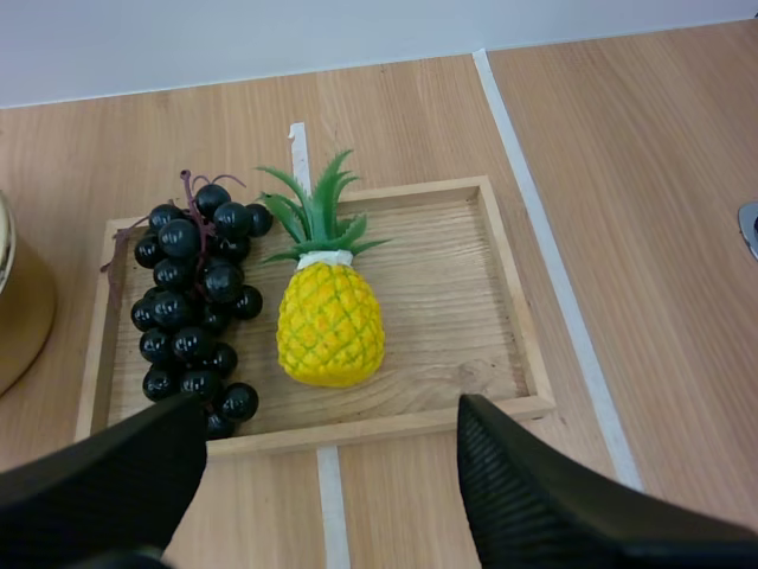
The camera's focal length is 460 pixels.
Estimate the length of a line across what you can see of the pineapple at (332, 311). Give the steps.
Actual size: about 11.3 cm
Edges: (318, 182), (340, 386)
Size in pixels = sqrt((340 - 318)^2 + (386 - 182)^2) = 205 px
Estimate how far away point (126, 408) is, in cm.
26.9
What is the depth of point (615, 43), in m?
0.406
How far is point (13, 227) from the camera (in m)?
0.252
